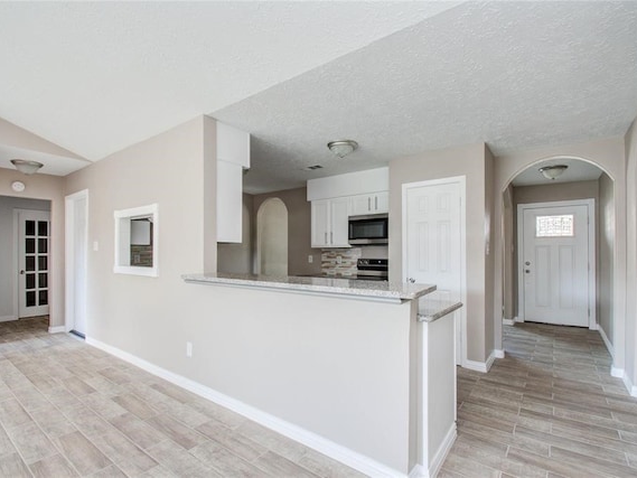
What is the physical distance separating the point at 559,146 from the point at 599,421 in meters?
2.64

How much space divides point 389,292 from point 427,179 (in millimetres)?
2496

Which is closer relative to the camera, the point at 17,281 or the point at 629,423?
the point at 629,423

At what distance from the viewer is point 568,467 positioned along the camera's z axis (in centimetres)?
199

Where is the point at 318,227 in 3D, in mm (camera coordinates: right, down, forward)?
(1, -179, 5445)

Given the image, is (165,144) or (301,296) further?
(165,144)

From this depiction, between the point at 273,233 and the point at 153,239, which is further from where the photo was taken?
the point at 273,233

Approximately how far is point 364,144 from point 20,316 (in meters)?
6.76

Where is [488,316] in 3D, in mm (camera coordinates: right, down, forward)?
(1848, 839, 3692)

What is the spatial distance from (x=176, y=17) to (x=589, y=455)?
364cm

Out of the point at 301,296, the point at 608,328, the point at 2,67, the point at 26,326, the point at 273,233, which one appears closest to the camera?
the point at 301,296

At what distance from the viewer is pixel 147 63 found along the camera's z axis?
242 centimetres

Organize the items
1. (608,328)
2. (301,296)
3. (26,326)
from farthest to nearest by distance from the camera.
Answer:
(26,326)
(608,328)
(301,296)

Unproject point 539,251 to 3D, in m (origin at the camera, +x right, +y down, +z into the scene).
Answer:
(3.88, 0.22, 5.98)

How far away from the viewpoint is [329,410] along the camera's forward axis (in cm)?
214

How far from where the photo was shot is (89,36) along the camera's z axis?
225 centimetres

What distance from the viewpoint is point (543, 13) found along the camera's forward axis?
166cm

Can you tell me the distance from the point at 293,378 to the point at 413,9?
2.29 m

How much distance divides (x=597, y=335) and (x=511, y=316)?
118cm

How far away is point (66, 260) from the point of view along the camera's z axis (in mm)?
5250

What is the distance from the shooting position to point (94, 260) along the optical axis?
445cm

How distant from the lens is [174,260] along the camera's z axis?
3.24 metres

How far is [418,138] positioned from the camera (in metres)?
3.44
